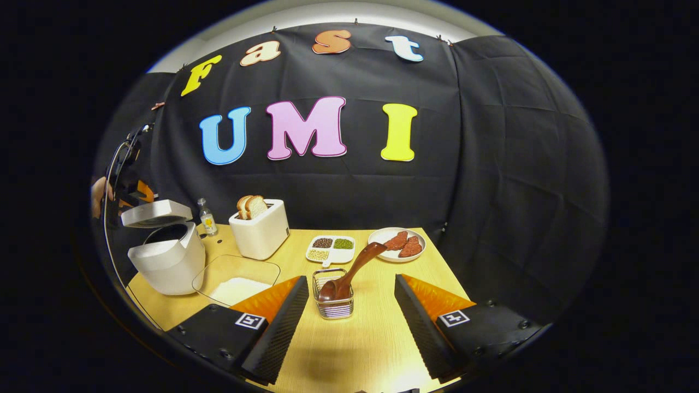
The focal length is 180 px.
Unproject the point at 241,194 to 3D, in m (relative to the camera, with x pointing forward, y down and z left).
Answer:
(0.721, -0.035, 0.525)

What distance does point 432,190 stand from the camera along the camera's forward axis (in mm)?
794

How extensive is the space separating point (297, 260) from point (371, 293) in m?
0.259

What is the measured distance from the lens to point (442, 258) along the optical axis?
470mm

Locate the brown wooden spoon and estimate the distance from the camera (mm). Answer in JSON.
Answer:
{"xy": [355, 267], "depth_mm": 292}

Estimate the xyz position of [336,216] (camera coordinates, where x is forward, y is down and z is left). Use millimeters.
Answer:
(793, 80, 64)

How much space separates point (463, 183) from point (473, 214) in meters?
0.191

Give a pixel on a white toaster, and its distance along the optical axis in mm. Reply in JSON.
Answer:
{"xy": [261, 232], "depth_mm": 473}

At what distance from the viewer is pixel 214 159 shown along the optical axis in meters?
0.639

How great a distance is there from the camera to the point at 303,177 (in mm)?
723

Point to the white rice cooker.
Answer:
(164, 262)

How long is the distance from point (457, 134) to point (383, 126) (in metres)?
0.410

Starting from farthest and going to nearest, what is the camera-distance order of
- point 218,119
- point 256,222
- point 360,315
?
point 218,119 > point 256,222 > point 360,315

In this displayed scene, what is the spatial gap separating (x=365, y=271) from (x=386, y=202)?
41.8cm

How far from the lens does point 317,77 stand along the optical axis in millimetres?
571

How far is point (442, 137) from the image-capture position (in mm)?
708

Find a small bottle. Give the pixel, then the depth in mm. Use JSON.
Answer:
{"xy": [206, 217], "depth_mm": 558}

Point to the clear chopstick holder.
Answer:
(334, 308)

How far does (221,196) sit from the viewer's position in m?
0.708

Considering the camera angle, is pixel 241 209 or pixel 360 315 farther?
pixel 241 209

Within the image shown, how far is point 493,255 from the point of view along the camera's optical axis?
553 millimetres

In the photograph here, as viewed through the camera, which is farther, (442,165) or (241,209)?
(442,165)
